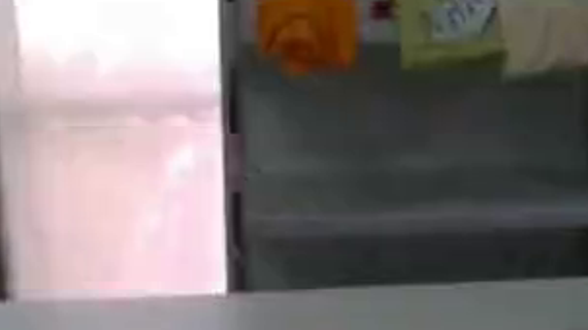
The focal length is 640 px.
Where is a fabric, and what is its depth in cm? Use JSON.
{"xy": [307, 14], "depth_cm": 112.3}
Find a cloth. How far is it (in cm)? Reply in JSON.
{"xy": [550, 14], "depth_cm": 116.5}
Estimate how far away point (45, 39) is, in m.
1.714
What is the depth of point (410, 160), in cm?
159.0
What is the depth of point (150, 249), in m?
1.846
